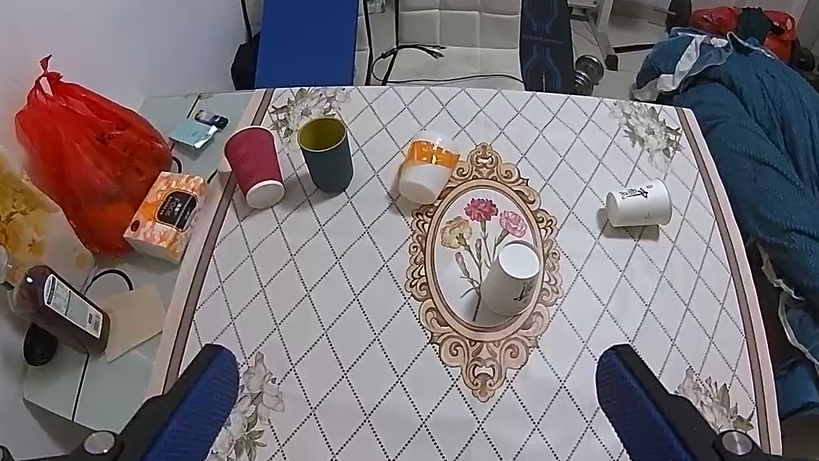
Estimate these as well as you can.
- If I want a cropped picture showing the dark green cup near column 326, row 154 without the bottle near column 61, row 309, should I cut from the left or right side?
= left
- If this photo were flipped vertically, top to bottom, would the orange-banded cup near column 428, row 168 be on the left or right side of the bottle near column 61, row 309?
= right
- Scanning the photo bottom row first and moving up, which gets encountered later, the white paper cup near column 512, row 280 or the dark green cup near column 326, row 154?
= the dark green cup
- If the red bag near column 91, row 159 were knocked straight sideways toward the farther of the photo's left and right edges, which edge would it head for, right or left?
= right
